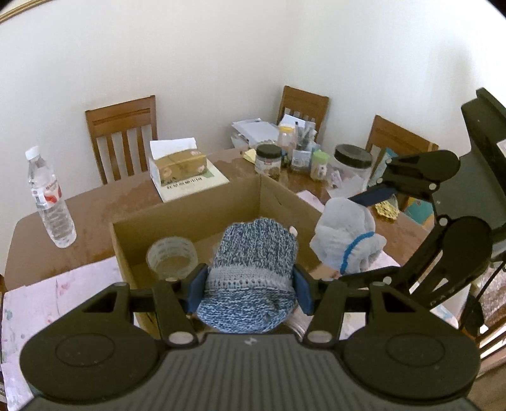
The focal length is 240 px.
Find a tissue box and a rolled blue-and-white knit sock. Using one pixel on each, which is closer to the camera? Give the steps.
Tissue box: at (179, 164), depth ≈ 54.6 cm
Rolled blue-and-white knit sock: at (253, 266), depth ≈ 13.1 cm
Compare the depths: 13.1 < 54.6
Answer: rolled blue-and-white knit sock
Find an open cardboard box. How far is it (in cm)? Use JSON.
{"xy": [187, 209], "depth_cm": 38.3}
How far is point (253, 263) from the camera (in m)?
0.133
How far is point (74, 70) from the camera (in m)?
0.746
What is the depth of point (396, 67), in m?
0.828
